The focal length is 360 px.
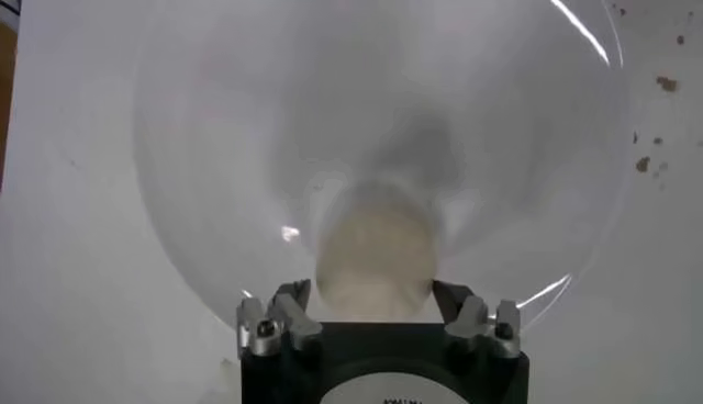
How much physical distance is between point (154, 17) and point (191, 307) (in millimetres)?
206

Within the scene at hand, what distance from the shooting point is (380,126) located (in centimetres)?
24.8

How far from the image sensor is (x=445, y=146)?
0.25 meters

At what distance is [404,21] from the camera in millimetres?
237

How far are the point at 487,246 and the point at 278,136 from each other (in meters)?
0.17

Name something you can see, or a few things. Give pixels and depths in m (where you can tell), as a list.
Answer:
- plate (220, 143): 0.246 m
- blurred baozi (374, 258)

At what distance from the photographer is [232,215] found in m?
0.25

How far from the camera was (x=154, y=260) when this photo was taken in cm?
26.0

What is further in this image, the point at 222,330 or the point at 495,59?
the point at 222,330

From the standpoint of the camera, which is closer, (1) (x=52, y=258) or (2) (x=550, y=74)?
(2) (x=550, y=74)

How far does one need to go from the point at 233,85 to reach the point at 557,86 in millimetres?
216

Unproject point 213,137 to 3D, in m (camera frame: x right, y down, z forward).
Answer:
(-0.097, -0.045, 0.244)

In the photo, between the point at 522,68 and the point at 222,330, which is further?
the point at 222,330

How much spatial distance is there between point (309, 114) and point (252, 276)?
0.401 ft

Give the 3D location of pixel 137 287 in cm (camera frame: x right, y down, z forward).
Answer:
(-16.0, 6.1, 26.2)

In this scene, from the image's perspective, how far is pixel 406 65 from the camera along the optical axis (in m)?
0.24

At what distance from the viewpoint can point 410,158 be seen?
251mm

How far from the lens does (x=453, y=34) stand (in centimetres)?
23.8
